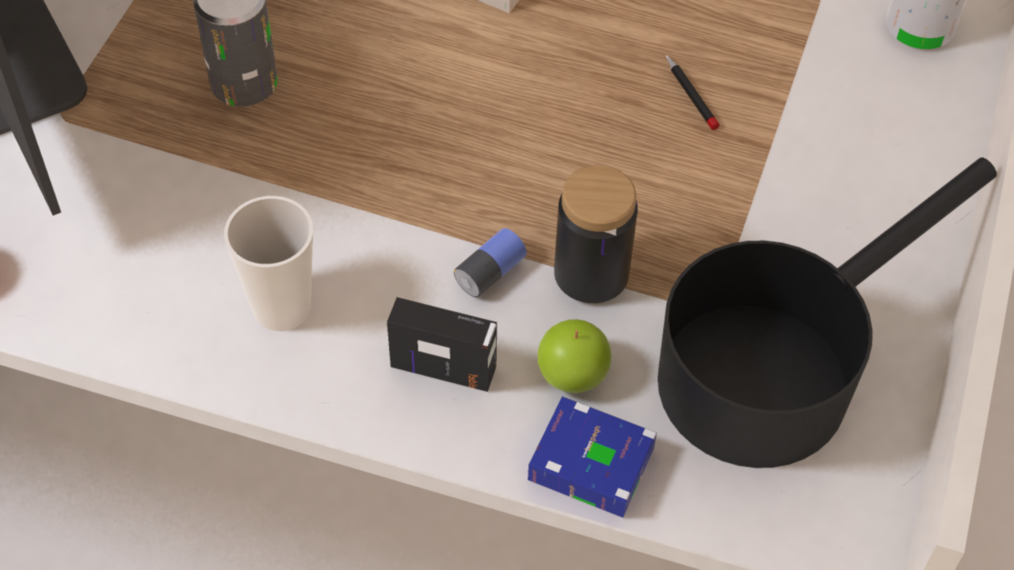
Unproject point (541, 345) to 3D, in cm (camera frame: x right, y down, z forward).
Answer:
(2.9, 5.1, 139.4)

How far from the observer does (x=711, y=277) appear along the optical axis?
4.651ft

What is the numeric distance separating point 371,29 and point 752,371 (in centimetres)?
53.3

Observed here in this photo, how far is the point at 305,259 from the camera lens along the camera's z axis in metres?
1.37

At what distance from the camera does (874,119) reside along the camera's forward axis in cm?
159.8

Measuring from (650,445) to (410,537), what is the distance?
853mm

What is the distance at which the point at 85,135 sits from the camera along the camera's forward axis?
157.1cm

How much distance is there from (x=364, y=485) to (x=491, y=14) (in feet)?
2.54

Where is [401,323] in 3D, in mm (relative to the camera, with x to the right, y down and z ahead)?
(-88, 32, 1368)

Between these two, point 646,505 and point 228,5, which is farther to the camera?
point 228,5

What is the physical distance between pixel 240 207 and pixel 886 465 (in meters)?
0.58

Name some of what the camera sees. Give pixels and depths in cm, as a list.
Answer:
- can (238,50): 152.3 cm
- pen (693,95): 159.9 cm

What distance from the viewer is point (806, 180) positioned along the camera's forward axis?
1553 mm

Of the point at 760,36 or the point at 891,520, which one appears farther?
the point at 760,36

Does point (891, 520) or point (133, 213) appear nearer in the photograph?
point (891, 520)

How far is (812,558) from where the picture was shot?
1.33 meters

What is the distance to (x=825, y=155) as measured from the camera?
1.57 metres

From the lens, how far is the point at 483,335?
4.469 feet
